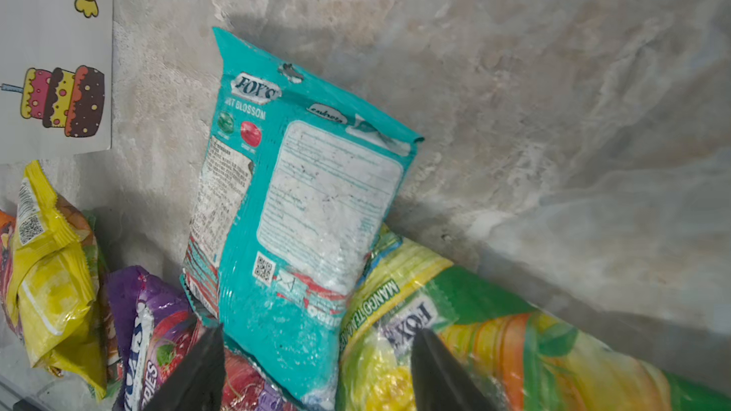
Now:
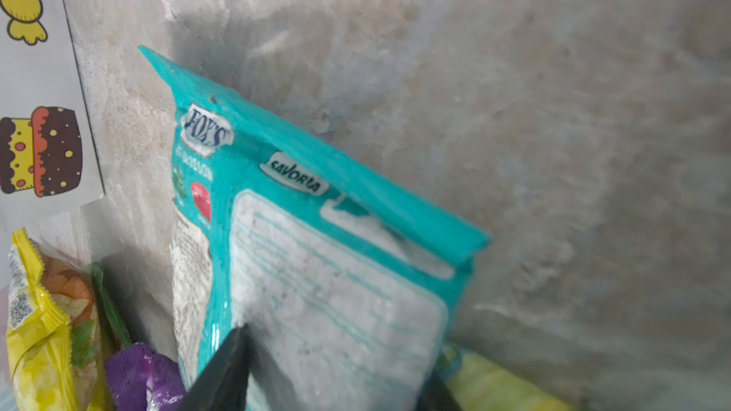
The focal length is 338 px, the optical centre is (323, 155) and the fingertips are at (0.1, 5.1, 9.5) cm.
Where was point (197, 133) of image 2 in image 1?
[249, 91]
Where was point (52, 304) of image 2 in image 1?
[66, 225]
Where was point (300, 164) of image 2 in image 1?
[332, 109]
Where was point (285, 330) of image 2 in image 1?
[315, 191]
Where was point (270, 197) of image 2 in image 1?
[313, 124]
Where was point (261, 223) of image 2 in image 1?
[306, 137]
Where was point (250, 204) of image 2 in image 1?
[299, 127]
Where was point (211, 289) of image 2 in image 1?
[247, 190]
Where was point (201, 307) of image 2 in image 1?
[233, 206]
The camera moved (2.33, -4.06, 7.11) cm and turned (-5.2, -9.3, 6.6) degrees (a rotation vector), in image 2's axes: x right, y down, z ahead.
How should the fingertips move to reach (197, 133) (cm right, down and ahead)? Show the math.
Same point in image 1: (249, 91)
Lens distortion: small
With the camera's turn undone = (249, 91) rotated by (5.2, 9.3, -6.6) degrees = (295, 66)
Shift in x = 295 − 197 = 98 px
Pixels from centre = 295 − 323 = -28 px
Depth = (focal length × move right − pixels from centre × move ahead) ÷ shift = (338 × 2.33 − (-28) × 7.11) ÷ 98 = (787.54 − (-199.08)) ÷ 98 = 986.62 ÷ 98 = 10.1 cm
Right of the camera = (x − centre x) × depth ÷ focal length = (197 − 323) × 10.1 ÷ 338 = -3.8 cm
Down from the camera = (y − centre y) × depth ÷ focal length = (133 − 155) × 10.1 ÷ 338 = -0.7 cm
Offset = (right, down, depth) − fingertips = (-3.8, -0.7, 10.1) − (0.1, 5.1, 9.5) = (-3.9, -5.8, 0.6) cm
Between the fingers? no
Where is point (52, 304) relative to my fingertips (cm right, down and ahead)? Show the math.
Same point in image 1: (66, 225)
Lens distortion: small
With the camera's turn undone = (66, 225) rotated by (5.2, 9.3, -6.6) degrees = (154, 211)
Shift in x = 154 − 52 = 102 px
Pixels from centre = 154 − 323 = -169 px
Depth = (focal length × move right − pixels from centre × move ahead) ÷ shift = (338 × 2.33 − (-169) × 7.11) ÷ 102 = (787.54 − (-1201.59)) ÷ 102 = 1989.13 ÷ 102 = 19.5 cm
Right of the camera ≈ -15.6 cm
Down from the camera ≈ 8.1 cm
Offset = (right, down, depth) − fingertips = (-15.6, 8.1, 19.5) − (0.1, 5.1, 9.5) = (-15.7, 3.0, 10.0) cm
Between the fingers? no
